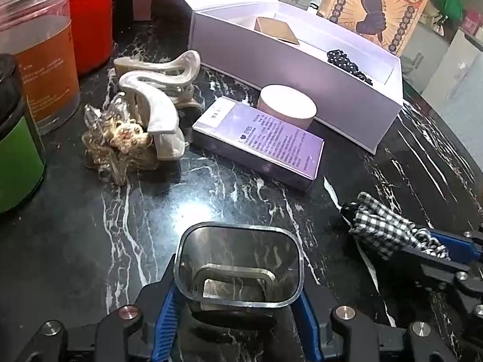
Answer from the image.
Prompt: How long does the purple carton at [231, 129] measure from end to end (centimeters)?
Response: 8.9 centimeters.

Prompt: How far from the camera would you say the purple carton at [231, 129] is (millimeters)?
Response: 182 millimeters.

